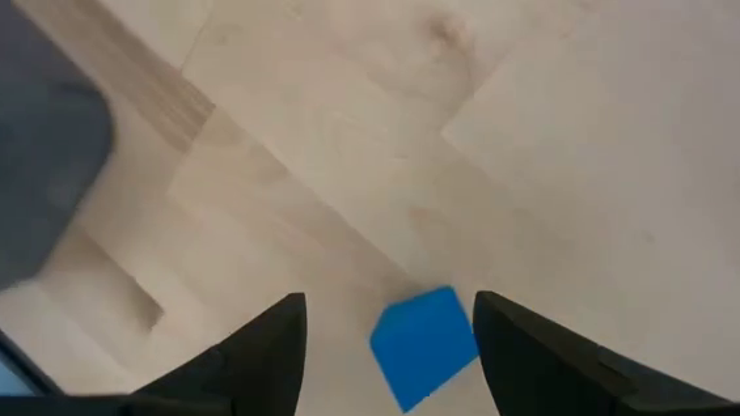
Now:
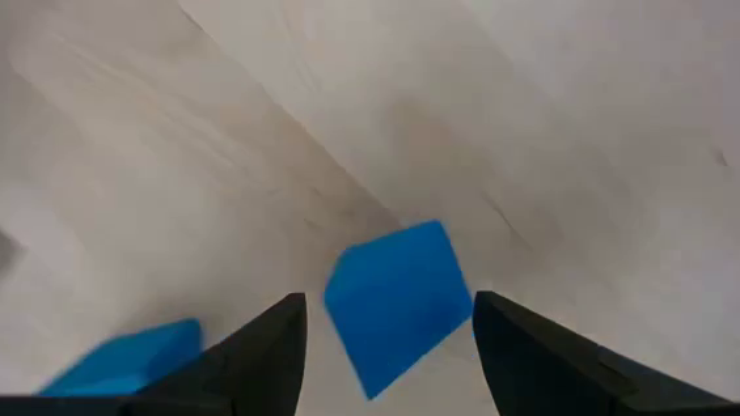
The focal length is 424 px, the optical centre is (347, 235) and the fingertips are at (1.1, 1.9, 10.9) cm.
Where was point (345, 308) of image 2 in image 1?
[385, 348]
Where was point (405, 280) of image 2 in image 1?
[426, 328]
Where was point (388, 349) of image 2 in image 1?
[417, 377]
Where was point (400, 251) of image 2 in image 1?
[422, 308]
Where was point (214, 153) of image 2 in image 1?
[290, 242]
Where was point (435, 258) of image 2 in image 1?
[449, 312]
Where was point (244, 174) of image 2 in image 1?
[311, 256]
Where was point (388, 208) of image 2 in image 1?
[414, 277]
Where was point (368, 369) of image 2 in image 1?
[402, 391]
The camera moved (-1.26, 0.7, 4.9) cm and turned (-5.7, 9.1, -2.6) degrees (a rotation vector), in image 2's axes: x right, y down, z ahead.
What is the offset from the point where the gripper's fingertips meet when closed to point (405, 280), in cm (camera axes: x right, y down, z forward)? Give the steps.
In image 1: (426, 328)
Lens distortion: small
Without the rotation = (426, 328) rotated by (5.7, -9.1, 2.6) degrees = (354, 285)
Shift in x = 354 − 405 = -51 px
Pixels from centre = 354 − 347 = 7 px
Depth = (focal length × move right − pixels from centre × move ahead) / shift = (424 × (-1.26) − 7 × 4.9) / (-51) = (-534.24 − 34.3) / (-51) = -568.54 / (-51) = 11.1 cm
Right of the camera = (x − centre x) × depth / focal length = (405 − 347) × 11.1 / 424 = 1.5 cm
Down from the camera = (y − centre y) × depth / focal length = (280 − 235) × 11.1 / 424 = 1.2 cm
From the fingertips = (right, down, depth) − fingertips = (1.5, 1.2, 11.1) − (1.1, 1.9, 10.9) = (0.4, -0.7, 0.2) cm
Would the fingertips close on that exact spot? yes
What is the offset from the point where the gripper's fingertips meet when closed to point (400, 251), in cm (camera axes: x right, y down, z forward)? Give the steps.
In image 1: (422, 308)
Lens distortion: small
Without the rotation = (422, 308) rotated by (5.7, -9.1, 2.6) degrees = (351, 266)
Shift in x = 351 − 400 = -49 px
Pixels from centre = 351 − 347 = 4 px
Depth = (focal length × move right − pixels from centre × move ahead) / shift = (424 × (-1.26) − 4 × 4.9) / (-49) = (-534.24 − 19.6) / (-49) = -553.84 / (-49) = 11.3 cm
Right of the camera = (x − centre x) × depth / focal length = (400 − 347) × 11.3 / 424 = 1.4 cm
Down from the camera = (y − centre y) × depth / focal length = (251 − 235) × 11.3 / 424 = 0.4 cm
From the fingertips = (right, down, depth) − fingertips = (1.4, 0.4, 11.3) − (1.1, 1.9, 10.9) = (0.3, -1.5, 0.4) cm
Would the fingertips close on that exact spot? maybe
